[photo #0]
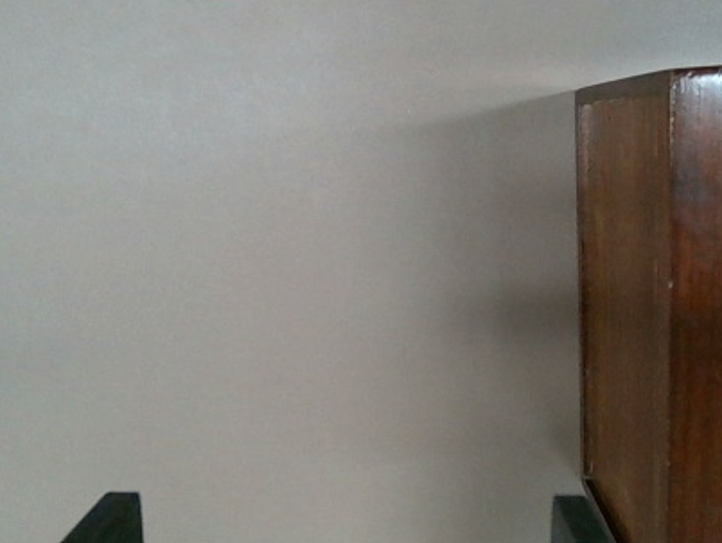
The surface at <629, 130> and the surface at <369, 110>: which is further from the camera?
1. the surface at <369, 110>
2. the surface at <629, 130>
1
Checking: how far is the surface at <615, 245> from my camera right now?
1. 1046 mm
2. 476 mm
2
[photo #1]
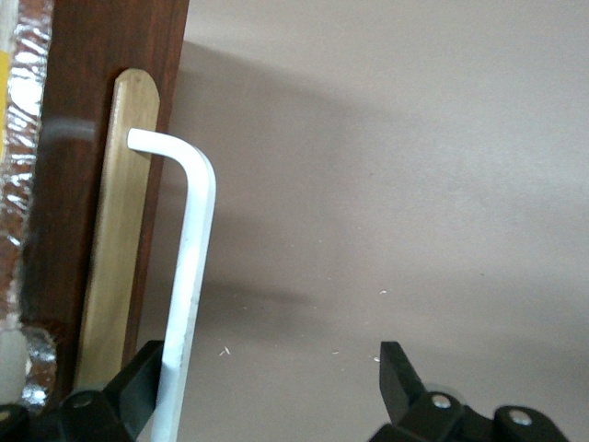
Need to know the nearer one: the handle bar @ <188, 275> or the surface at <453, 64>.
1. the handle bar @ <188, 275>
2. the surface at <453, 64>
1
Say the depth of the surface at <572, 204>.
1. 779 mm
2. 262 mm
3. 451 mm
2
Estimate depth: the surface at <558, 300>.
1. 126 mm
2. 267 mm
2
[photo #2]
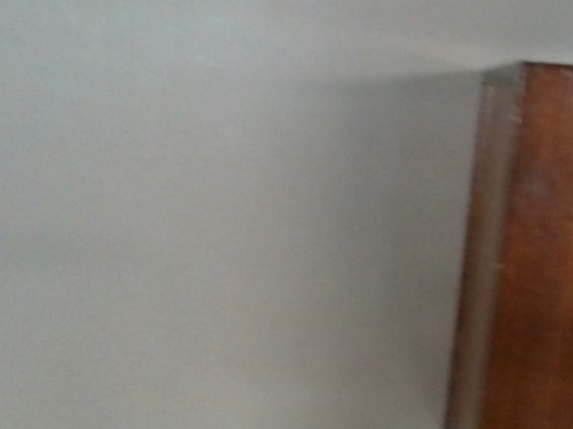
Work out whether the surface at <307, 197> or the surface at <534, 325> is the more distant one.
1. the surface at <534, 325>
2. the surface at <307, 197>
2
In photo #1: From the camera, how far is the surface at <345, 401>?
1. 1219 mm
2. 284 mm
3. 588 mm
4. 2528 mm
2
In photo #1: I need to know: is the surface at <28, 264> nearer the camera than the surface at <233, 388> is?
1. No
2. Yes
2
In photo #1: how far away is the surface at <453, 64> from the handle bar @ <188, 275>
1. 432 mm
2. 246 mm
2
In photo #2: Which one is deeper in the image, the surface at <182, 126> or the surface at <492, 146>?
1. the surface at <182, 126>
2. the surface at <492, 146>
1
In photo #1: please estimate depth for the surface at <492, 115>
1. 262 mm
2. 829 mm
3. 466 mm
1
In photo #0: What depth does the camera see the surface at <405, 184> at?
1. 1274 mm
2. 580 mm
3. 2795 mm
2
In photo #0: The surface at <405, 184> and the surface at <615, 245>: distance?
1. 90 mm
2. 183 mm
2
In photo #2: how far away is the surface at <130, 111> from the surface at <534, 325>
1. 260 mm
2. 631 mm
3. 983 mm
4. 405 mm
4
